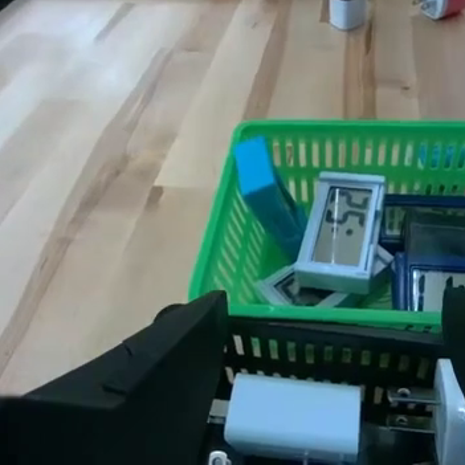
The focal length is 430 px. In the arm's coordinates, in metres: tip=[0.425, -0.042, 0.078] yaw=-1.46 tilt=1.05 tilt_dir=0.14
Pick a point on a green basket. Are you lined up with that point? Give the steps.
Green basket: at (436, 158)
Going straight down, the gripper lands at: (334, 386)
Offset right in the picture: about 0.061 m
Offset up in the picture: about 0.119 m
Picture right, in the arm's axes = (cos(yaw), sin(yaw)) = (cos(-1.46), sin(-1.46)) = (0.111, -0.994)
Picture up, in the arm's axes = (-sin(yaw), cos(yaw)) = (0.994, 0.111)
Move = offset right * picture right + offset up * picture up = 0.061 * (0.111, -0.994) + 0.119 * (0.994, 0.111) = (0.125, -0.047) m
Goal = tip + move = (0.425, -0.042) + (0.125, -0.047) = (0.550, -0.089) m
Distance to move = sqrt(0.125^2 + (-0.047)^2) = 0.134 m
Lined up (within 0.02 m)? 0.134 >= 0.02, so no
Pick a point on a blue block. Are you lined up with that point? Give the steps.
Blue block: at (281, 215)
Going straight down, the gripper lands at: (334, 386)
Offset right in the picture: about -0.021 m
Offset up in the picture: about 0.078 m
Picture right, in the arm's axes = (cos(yaw), sin(yaw)) = (cos(-1.46), sin(-1.46)) = (0.111, -0.994)
Picture up, in the arm's axes = (-sin(yaw), cos(yaw)) = (0.994, 0.111)
Move = offset right * picture right + offset up * picture up = -0.021 * (0.111, -0.994) + 0.078 * (0.994, 0.111) = (0.075, 0.030) m
Goal = tip + move = (0.425, -0.042) + (0.075, 0.030) = (0.500, -0.012) m
Distance to move = sqrt(0.075^2 + 0.030^2) = 0.081 m
Lined up (within 0.02 m)? 0.081 >= 0.02, so no
